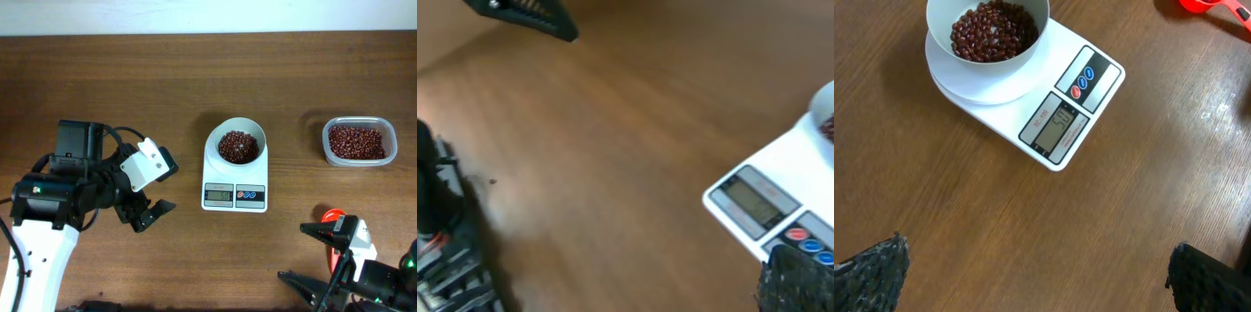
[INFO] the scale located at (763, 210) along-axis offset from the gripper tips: 0.218 metres
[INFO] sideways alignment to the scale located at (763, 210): right by 0.167 metres
